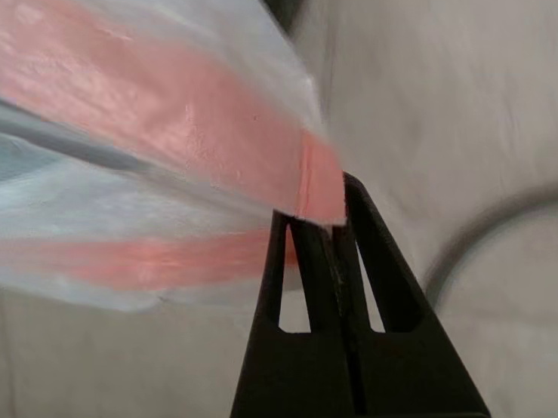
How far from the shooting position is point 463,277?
406 millimetres

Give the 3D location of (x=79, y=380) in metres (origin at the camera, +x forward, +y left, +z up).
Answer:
(0.491, 0.200, -0.172)

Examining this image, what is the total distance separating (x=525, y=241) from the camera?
0.390 meters

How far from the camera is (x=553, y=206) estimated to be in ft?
1.243

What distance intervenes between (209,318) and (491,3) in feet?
1.141

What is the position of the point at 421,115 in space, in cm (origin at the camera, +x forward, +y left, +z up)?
(37.5, -11.1, 7.3)

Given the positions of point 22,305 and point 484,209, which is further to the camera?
point 22,305

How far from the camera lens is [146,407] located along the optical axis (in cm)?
48.7

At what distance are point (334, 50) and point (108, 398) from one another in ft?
1.298

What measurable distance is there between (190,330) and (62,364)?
145mm

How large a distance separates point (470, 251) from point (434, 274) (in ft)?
0.113

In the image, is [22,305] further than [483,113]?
Yes

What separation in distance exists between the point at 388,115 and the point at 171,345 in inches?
11.39

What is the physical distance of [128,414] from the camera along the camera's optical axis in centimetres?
49.2

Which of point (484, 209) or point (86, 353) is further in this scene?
point (86, 353)

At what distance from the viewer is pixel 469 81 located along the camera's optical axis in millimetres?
363

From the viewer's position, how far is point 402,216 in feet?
1.312

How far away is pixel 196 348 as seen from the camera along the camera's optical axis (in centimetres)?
46.1

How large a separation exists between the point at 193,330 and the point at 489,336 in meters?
0.264

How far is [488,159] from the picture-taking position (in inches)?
14.84

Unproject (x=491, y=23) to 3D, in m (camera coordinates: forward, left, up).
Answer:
(0.350, -0.155, 0.136)
